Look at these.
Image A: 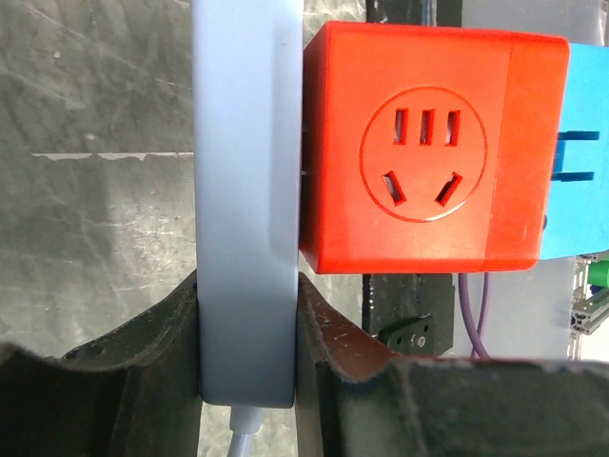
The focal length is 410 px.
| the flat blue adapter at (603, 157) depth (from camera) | 5.4 inches |
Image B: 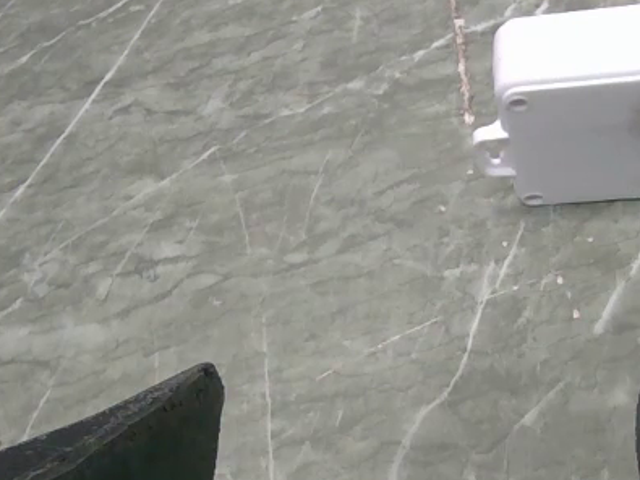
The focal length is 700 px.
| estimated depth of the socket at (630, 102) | 8.4 inches |
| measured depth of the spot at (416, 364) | 9.9 inches |
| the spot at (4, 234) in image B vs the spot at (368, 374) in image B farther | the spot at (4, 234) in image B |
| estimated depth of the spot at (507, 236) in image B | 10.8 inches |
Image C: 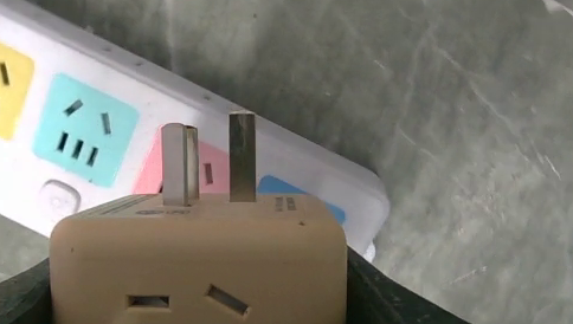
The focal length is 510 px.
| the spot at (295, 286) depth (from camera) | 3.6 inches |
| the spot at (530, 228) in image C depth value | 8.4 inches |
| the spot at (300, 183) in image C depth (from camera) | 7.4 inches |
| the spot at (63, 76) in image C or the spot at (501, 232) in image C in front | the spot at (63, 76) in image C |
